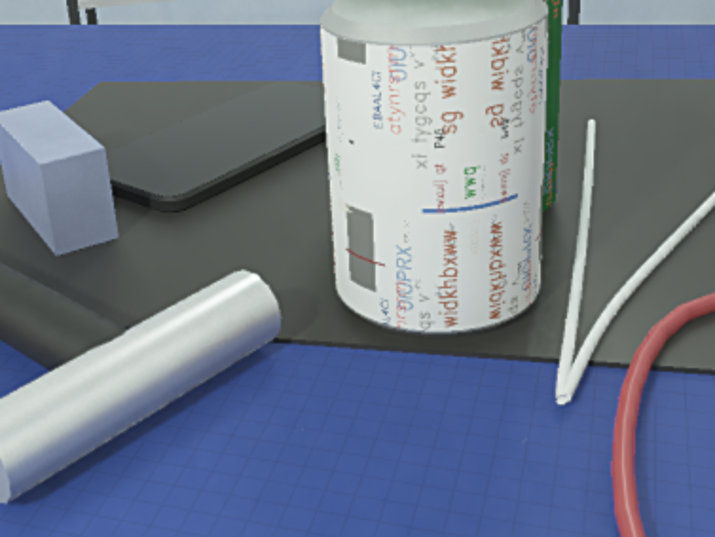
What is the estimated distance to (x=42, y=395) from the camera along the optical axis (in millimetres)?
295

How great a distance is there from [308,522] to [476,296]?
0.104 meters

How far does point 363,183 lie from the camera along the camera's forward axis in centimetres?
34.4

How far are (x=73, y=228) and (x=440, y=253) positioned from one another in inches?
6.71

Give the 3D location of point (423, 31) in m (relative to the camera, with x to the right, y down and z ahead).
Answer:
(0.020, -0.072, 0.313)

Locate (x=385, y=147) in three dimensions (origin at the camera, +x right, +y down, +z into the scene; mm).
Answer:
(9, -39, 332)

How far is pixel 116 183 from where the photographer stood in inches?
18.85

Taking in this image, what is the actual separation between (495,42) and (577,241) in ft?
0.413

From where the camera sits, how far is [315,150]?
523 millimetres

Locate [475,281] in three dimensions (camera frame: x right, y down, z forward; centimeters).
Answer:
(3.9, 0.4, 35.2)

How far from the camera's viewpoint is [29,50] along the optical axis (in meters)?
0.735

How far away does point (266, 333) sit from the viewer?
0.351 metres

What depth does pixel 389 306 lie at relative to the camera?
36.0 centimetres

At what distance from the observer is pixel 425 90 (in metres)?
0.319

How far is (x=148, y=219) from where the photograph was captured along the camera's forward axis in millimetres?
460
